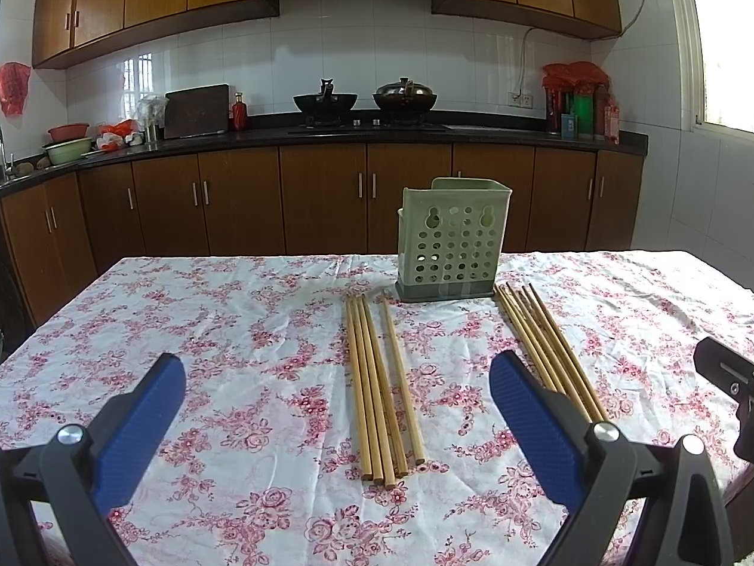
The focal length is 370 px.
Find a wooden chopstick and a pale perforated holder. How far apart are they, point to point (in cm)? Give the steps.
Wooden chopstick: at (393, 335), depth ~ 37.6 cm
Pale perforated holder: at (452, 225), depth ~ 41.6 cm
Offset across the image ~ 14.2 cm
Depth offset = 41.6 - 37.6 = 4.0 cm
Total distance = sqrt(offset across the image**2 + depth offset**2) = sqrt(14.2**2 + 4.0**2) = 14.8 cm
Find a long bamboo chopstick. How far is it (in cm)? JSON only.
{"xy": [349, 324], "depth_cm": 39.8}
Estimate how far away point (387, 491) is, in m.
0.208
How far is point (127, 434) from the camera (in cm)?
7.0
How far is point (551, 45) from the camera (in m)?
1.783
